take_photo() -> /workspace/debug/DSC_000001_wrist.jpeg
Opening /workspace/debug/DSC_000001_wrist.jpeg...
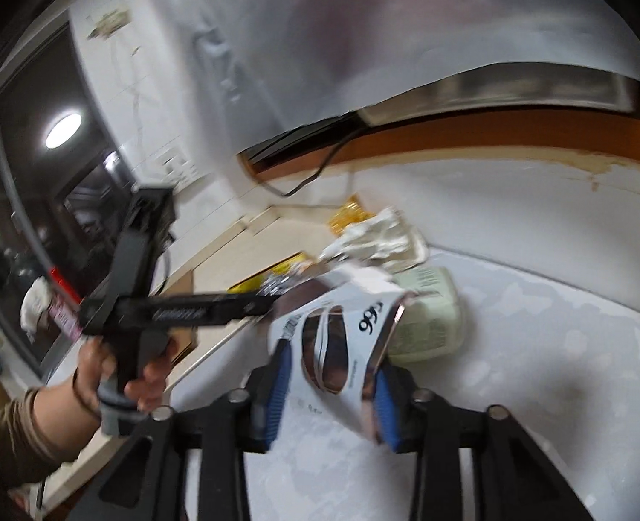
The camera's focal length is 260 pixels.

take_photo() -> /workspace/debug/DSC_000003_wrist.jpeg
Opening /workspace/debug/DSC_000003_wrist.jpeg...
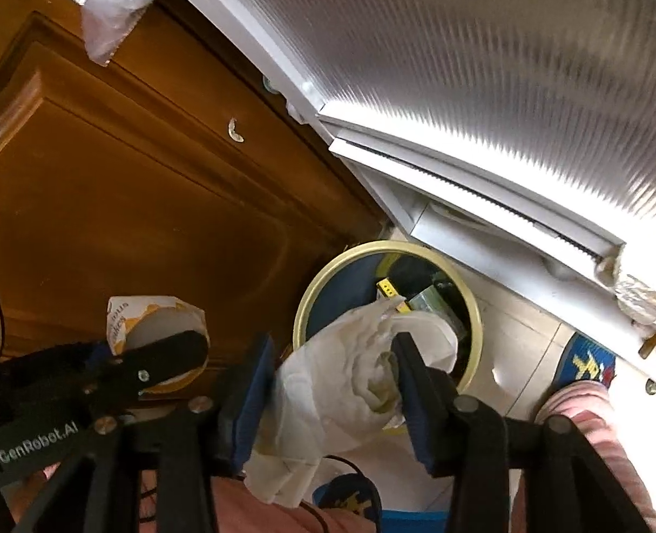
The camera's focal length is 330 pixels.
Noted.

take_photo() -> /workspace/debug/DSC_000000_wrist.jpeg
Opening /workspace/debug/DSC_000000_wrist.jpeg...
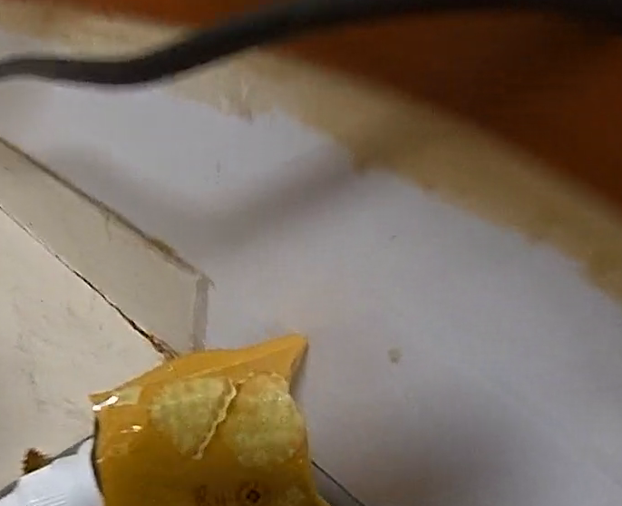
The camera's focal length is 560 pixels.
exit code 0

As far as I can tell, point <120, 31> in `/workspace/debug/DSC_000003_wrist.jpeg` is 135mm from the camera.
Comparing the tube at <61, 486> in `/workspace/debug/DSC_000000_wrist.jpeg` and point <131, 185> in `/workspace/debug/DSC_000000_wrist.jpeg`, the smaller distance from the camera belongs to the tube at <61, 486> in `/workspace/debug/DSC_000000_wrist.jpeg`.
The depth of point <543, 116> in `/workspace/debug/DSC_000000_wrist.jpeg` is 100mm.
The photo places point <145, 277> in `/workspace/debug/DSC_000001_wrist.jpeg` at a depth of 156mm.
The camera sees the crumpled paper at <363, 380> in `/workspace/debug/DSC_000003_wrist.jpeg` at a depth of 93mm.
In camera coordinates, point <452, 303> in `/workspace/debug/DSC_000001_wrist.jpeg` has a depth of 144mm.
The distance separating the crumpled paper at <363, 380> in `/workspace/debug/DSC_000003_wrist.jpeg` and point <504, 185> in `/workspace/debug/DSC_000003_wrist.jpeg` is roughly 145mm.
